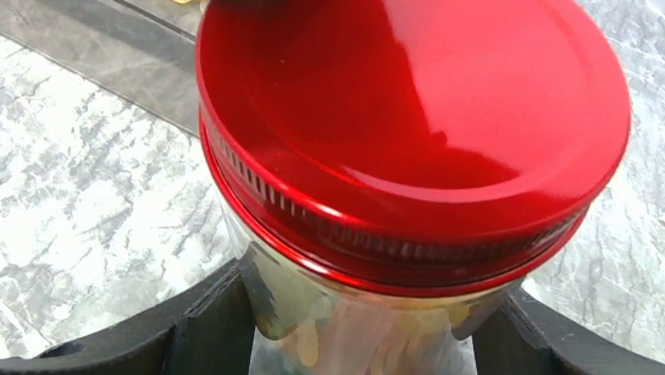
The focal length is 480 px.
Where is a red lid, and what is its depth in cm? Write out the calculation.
Pixel: (416, 108)
Endpoints: (201, 111), (629, 111)
Size in the image = 629 - 201 = 428 px
True size ~ 5.9 cm
Depth = focal length * true size / size in the image = 480 * 5.9 / 428 = 6.6 cm
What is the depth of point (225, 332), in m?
0.109
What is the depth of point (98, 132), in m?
0.193
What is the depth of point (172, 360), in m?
0.083
